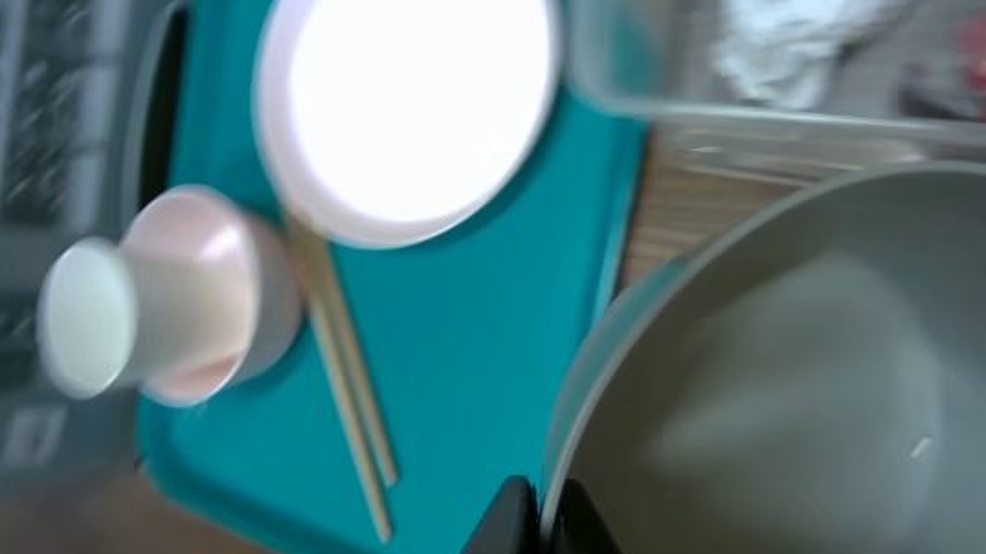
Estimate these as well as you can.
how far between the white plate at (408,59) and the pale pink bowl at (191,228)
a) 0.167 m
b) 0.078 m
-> a
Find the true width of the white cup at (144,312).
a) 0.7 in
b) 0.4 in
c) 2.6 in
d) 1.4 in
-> c
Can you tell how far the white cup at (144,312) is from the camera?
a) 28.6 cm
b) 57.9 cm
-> a
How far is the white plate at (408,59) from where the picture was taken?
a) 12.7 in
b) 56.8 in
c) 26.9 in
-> a
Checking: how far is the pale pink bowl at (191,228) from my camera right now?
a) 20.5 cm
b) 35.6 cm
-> b
